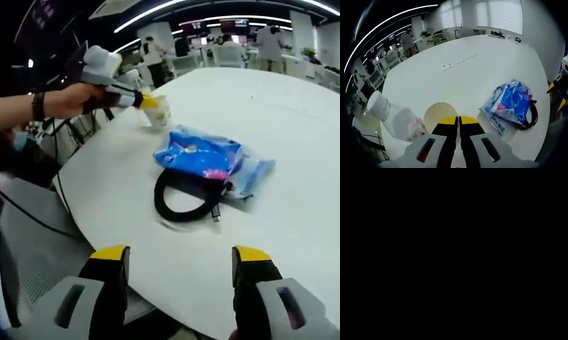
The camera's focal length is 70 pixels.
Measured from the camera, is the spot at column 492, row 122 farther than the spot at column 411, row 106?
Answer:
Nope.
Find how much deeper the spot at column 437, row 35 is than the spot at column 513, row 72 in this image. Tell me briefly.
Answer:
Roughly 233.8 cm.
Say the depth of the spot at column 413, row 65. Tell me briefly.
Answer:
48.9 cm.
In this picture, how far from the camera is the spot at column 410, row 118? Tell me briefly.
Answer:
Roughly 8.3 cm.
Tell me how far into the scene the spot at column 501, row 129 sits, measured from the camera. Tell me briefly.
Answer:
Roughly 14.1 cm.
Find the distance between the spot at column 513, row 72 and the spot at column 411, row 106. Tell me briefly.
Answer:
My estimate is 49.8 cm.
